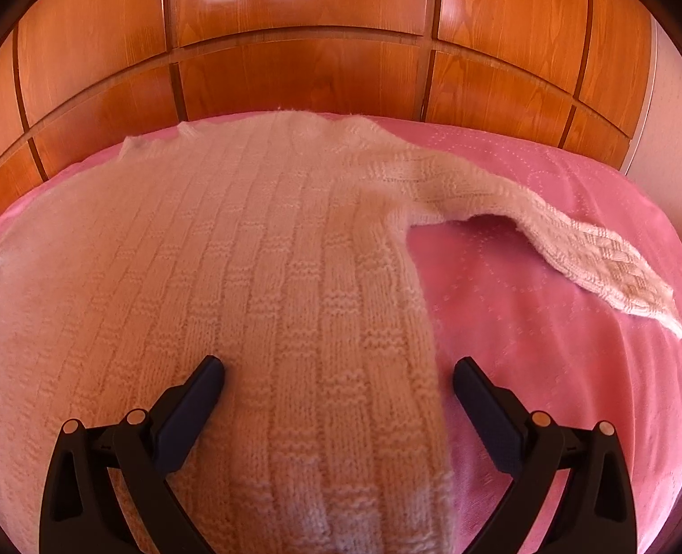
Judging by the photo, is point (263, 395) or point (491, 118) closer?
point (263, 395)

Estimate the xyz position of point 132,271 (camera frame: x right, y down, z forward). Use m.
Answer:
(-0.120, -0.004, 0.127)

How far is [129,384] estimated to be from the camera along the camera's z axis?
0.293 ft

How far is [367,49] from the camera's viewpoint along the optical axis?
11.69 inches

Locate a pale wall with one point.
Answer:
(670,109)

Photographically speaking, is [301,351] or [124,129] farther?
[124,129]

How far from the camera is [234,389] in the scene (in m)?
0.096

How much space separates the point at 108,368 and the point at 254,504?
92 millimetres

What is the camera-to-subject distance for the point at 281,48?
0.278 meters

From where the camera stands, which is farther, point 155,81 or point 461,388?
point 155,81

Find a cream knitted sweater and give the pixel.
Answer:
[257, 262]

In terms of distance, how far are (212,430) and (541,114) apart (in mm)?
667

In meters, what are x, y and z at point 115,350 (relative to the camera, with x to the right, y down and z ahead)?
(-0.110, 0.035, 0.099)

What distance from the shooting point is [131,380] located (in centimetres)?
9.1

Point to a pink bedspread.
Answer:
[539,297]

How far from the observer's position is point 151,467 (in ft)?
0.133

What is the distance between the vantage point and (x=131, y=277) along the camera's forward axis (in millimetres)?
124

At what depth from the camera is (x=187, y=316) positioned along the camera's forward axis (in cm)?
11.3

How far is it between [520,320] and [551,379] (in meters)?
0.042

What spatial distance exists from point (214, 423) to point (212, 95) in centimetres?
40.8
